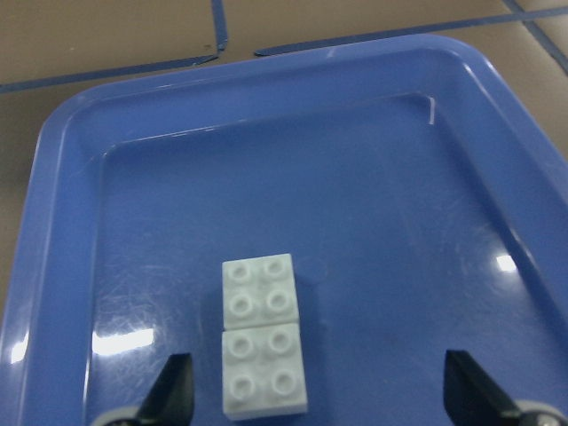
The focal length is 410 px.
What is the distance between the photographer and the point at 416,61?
267 millimetres

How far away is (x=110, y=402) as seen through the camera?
0.18 metres

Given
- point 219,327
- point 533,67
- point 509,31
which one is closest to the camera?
point 219,327

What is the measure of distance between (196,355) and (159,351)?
0.058 feet

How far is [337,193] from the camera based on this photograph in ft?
0.77

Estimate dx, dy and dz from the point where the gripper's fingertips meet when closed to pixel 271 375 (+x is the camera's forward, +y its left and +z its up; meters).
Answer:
(0.004, 0.018, -0.007)

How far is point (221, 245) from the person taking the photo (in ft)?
0.72

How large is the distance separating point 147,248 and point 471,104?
20.4 cm

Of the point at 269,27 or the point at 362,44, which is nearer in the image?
the point at 362,44

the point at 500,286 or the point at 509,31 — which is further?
the point at 509,31

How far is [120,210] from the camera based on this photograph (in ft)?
0.78

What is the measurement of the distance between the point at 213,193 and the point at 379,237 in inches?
3.84

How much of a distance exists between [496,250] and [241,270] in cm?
13.0

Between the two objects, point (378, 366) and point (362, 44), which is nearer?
point (378, 366)

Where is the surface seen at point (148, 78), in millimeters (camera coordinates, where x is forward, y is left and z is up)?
(255, 85, 83)

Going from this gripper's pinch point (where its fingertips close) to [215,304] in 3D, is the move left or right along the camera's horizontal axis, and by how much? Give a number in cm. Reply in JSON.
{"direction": "left", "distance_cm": 4.6}

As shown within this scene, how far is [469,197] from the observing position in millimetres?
230

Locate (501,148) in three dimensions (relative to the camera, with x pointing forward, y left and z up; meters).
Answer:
(0.224, -0.117, 0.035)

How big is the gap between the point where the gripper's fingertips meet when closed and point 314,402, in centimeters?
2.8

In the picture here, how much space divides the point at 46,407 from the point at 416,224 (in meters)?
0.19

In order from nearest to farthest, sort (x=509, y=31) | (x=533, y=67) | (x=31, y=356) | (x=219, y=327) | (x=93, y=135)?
1. (x=31, y=356)
2. (x=219, y=327)
3. (x=93, y=135)
4. (x=533, y=67)
5. (x=509, y=31)

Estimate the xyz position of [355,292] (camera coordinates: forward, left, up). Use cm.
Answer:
(20.2, -3.4, -3.9)

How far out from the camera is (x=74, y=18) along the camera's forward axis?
36.3 centimetres

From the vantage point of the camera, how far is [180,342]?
0.19 m

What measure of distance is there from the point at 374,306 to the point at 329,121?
128mm

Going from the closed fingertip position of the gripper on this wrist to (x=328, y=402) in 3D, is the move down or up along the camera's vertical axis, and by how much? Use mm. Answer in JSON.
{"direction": "down", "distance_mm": 23}

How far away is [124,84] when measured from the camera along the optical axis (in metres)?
0.25
